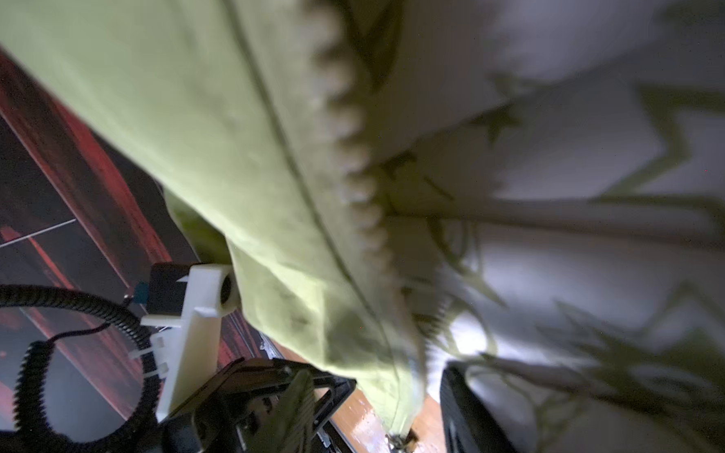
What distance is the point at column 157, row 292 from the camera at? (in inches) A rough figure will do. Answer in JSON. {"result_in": 7}
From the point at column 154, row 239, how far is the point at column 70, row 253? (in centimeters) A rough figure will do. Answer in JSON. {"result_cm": 11}
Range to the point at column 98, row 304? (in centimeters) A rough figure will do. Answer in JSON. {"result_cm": 17}
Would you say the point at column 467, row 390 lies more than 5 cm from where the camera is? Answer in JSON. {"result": true}
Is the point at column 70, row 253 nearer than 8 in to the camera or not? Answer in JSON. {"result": false}
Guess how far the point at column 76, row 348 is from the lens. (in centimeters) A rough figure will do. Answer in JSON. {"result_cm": 47}
